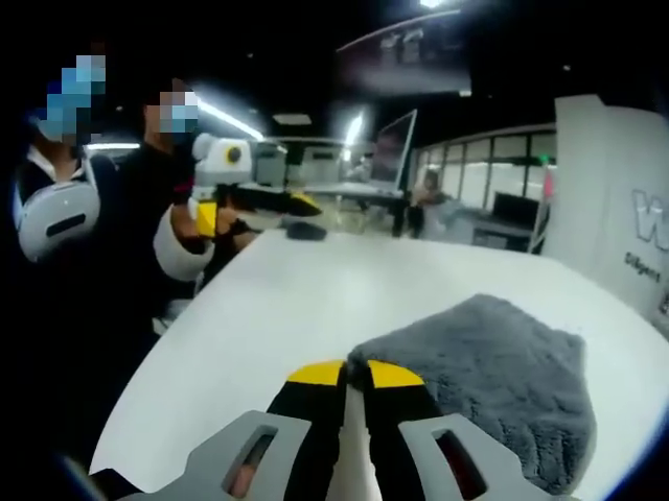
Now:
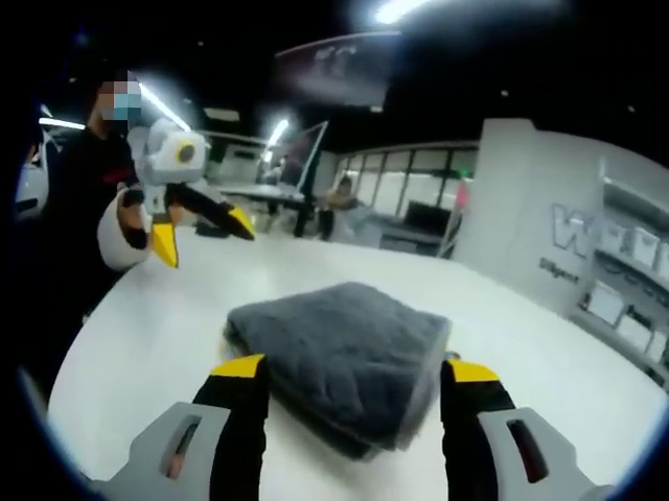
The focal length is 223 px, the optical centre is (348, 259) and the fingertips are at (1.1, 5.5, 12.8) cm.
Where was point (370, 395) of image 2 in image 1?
[547, 455]
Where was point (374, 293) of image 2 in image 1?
[509, 309]
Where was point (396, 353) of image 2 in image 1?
[558, 393]
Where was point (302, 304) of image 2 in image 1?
[444, 330]
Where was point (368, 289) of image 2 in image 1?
[502, 304]
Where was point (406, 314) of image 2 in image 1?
[545, 335]
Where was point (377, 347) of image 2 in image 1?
[540, 386]
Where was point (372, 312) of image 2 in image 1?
[516, 335]
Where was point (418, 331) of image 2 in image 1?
[563, 357]
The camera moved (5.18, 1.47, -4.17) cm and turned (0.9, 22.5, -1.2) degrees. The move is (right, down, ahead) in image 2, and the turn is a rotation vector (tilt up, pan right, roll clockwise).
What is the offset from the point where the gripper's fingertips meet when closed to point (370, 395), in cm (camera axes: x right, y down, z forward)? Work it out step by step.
Match in image 1: (547, 455)
Lens distortion: too large to triangulate
Depth ≈ 10.2 cm
Right of the camera ≈ 1.2 cm
Down from the camera ≈ 7.2 cm
Offset = (right, down, depth) - fingertips = (1.2, 7.2, 10.2) - (1.1, 5.5, 12.8) = (0.1, 1.7, -2.6) cm
Between the fingers? maybe
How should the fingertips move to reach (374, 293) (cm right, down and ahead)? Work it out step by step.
Match in image 1: (509, 309)
Lens distortion: too large to triangulate
Depth ≈ 27.9 cm
Right of the camera ≈ 3.4 cm
Down from the camera ≈ 4.3 cm
Offset = (right, down, depth) - fingertips = (3.4, 4.3, 27.9) - (1.1, 5.5, 12.8) = (2.3, -1.2, 15.1) cm
Between the fingers? no
